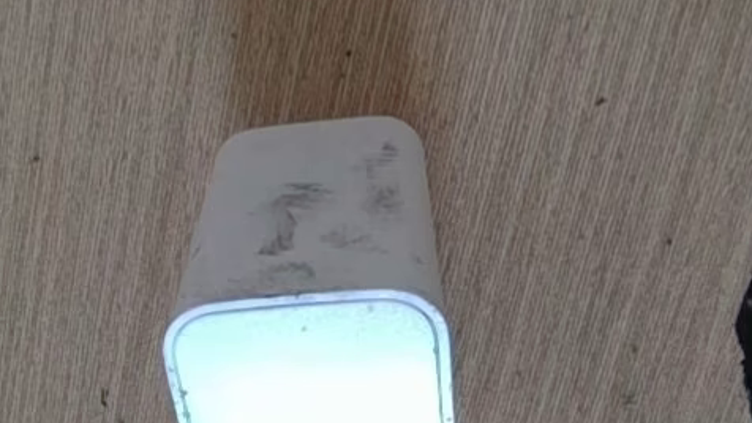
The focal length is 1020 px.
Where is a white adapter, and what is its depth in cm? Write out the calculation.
Position in the image: (310, 381)
Opposite edges: (175, 406), (451, 389)
Apparent size = √((451 - 175)² + (406 - 389)²) = 277 px
Real size ≈ 2.9 cm
Depth = focal length × real size / apparent size = 1020 × 2.9 / 277 = 10.7 cm
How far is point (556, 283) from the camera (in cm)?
15.1
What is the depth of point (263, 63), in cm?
14.7
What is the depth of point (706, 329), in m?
0.150
